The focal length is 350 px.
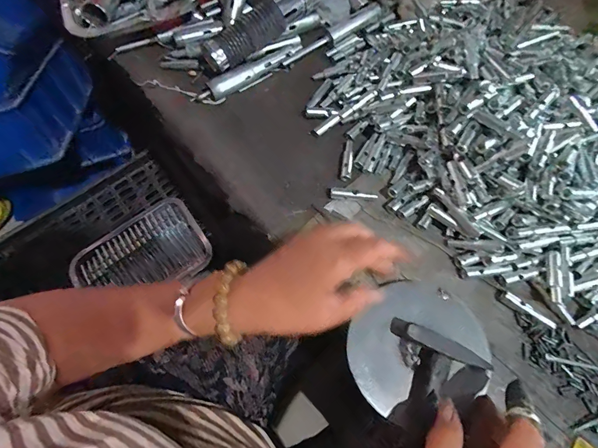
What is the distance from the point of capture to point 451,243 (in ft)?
1.194

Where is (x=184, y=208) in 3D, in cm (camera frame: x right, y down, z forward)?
(-24.1, -3.2, 73.5)

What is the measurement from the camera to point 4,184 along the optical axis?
0.986 meters

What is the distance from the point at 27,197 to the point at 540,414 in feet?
4.087

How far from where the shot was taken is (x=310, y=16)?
1.543 ft

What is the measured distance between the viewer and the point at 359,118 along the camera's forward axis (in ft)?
1.383

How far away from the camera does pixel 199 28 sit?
18.70 inches

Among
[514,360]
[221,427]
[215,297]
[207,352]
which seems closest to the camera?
[215,297]

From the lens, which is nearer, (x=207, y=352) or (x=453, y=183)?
(x=453, y=183)

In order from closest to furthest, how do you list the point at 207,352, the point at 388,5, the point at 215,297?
1. the point at 215,297
2. the point at 207,352
3. the point at 388,5

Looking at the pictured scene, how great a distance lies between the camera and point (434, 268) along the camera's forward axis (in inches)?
14.01

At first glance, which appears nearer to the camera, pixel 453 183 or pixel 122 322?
pixel 122 322

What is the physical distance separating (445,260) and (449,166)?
98 mm

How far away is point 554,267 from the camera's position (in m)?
0.338

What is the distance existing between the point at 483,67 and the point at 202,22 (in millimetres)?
361

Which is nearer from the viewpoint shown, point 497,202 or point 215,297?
point 215,297

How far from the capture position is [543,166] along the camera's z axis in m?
0.335

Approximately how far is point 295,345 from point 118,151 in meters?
0.770

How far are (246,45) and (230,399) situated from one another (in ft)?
1.413

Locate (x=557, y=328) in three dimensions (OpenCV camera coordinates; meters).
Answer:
(0.245, 0.099, 0.333)

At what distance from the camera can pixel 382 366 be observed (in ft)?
1.026

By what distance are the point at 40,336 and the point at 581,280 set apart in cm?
49.8

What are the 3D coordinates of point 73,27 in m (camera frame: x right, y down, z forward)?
(-0.273, -0.238, 0.425)
